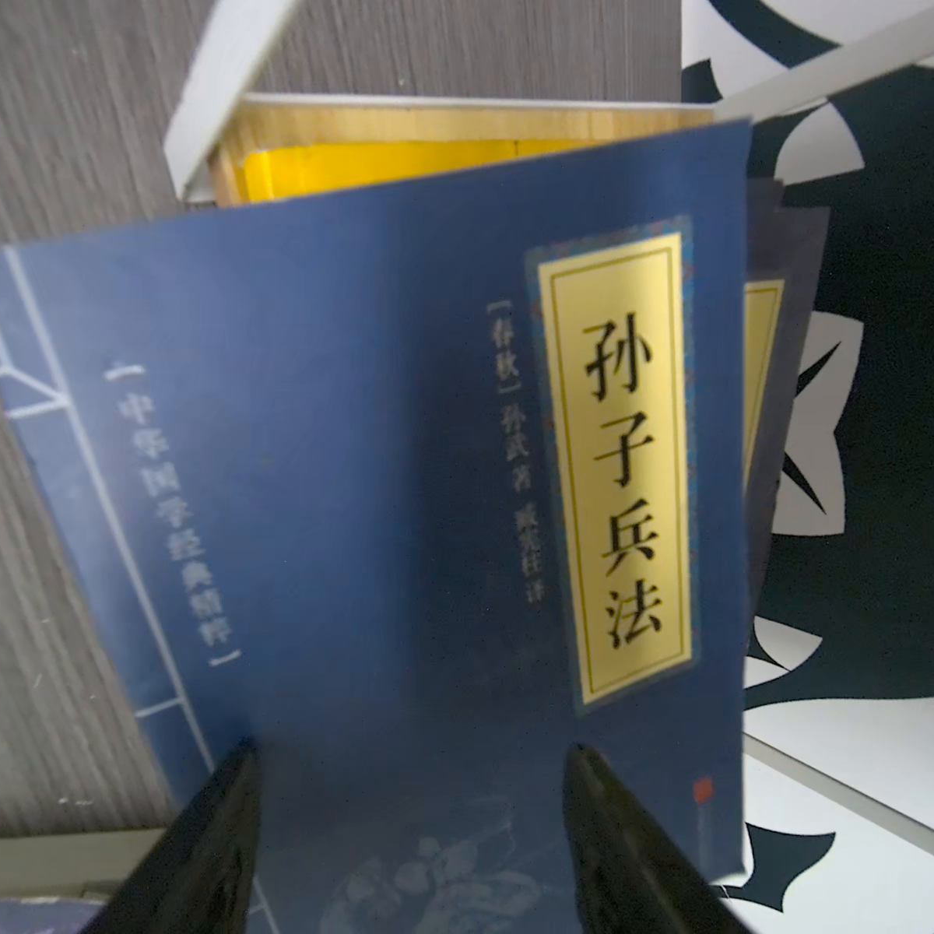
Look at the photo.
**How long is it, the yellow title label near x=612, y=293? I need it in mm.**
85

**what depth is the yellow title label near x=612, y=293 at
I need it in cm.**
9

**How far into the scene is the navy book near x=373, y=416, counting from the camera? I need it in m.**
0.09

